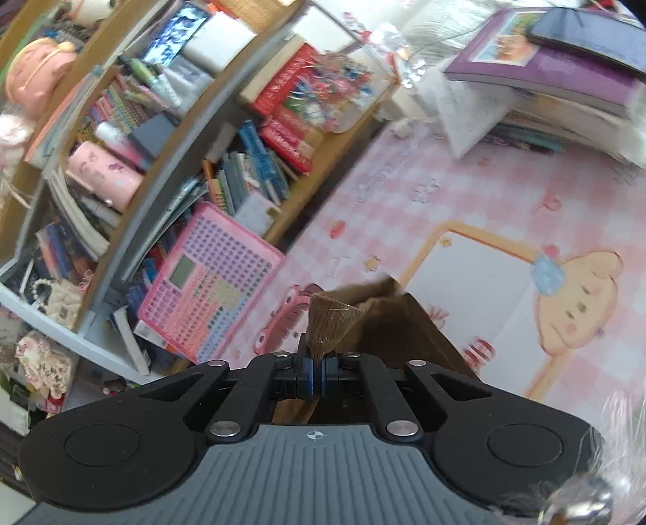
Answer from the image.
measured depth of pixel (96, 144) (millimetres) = 448
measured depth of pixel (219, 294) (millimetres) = 607
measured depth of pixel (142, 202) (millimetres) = 599
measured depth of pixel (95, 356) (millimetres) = 563
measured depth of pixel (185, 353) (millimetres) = 613
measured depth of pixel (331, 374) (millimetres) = 97
